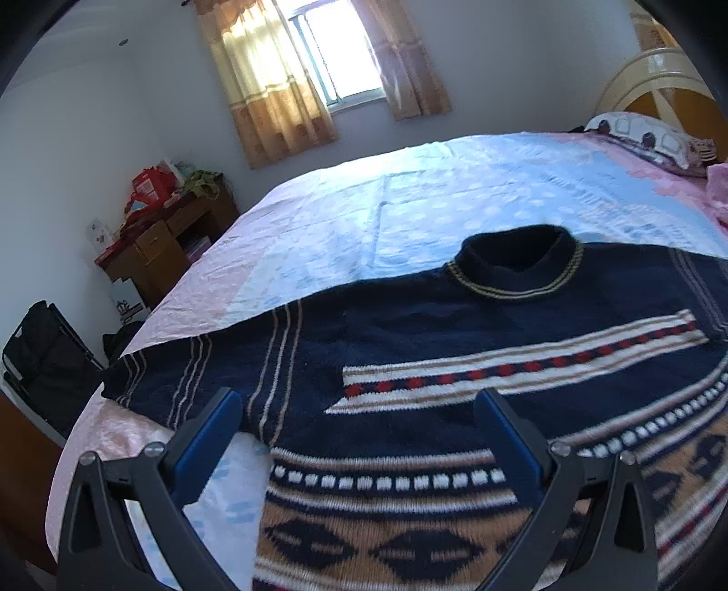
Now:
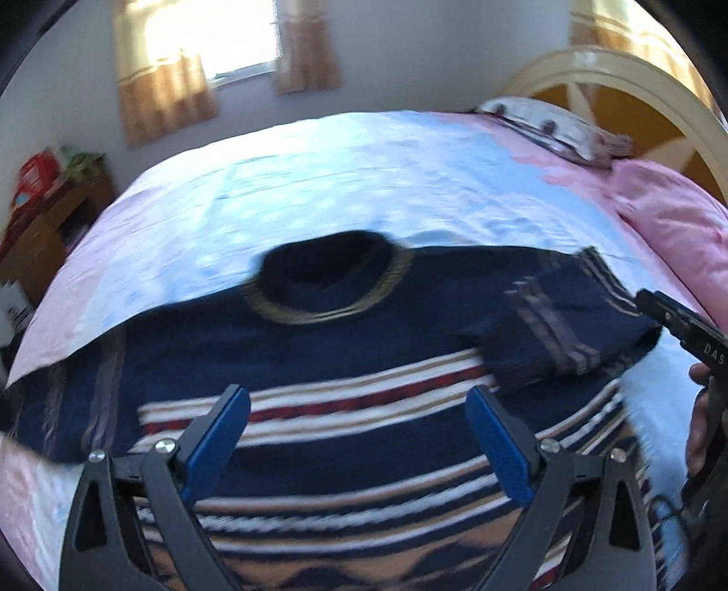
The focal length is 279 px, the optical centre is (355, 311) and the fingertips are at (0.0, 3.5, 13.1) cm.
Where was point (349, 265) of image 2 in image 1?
[538, 254]
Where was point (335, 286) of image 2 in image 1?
[529, 270]
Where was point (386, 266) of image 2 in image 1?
[572, 255]
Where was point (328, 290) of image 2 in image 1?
[524, 273]
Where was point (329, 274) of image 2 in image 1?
[521, 261]
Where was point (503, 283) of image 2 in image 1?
[653, 271]
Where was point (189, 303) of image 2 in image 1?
[392, 280]
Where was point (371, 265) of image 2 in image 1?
[557, 254]
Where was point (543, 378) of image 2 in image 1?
[708, 339]
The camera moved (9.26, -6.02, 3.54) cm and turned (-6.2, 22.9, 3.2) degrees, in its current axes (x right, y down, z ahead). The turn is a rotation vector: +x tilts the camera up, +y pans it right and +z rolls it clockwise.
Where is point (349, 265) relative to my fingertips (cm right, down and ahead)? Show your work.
In image 1: (538, 254)
Lens distortion: too large to triangulate
Depth ≈ 27.7 cm
Right of the camera = (x − centre x) × depth / focal length = (349 − 355) × 27.7 / 279 = -0.6 cm
Down from the camera = (y − centre y) × depth / focal length = (265 − 311) × 27.7 / 279 = -4.6 cm
From the fingertips = (right, down, depth) − fingertips = (-0.6, -4.6, 27.7) − (0.0, 3.5, 13.1) = (-0.6, -8.1, 14.6) cm
Would closing now pinch that exact spot? no
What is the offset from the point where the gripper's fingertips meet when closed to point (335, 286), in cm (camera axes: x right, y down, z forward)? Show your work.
In image 1: (529, 270)
Lens distortion: too large to triangulate
Depth ≈ 27.6 cm
Right of the camera = (x − centre x) × depth / focal length = (335 − 355) × 27.6 / 279 = -2.0 cm
Down from the camera = (y − centre y) × depth / focal length = (286 − 311) × 27.6 / 279 = -2.5 cm
From the fingertips = (right, down, depth) − fingertips = (-2.0, -2.5, 27.6) − (0.0, 3.5, 13.1) = (-2.0, -6.0, 14.5) cm
Would closing now pinch that exact spot? no
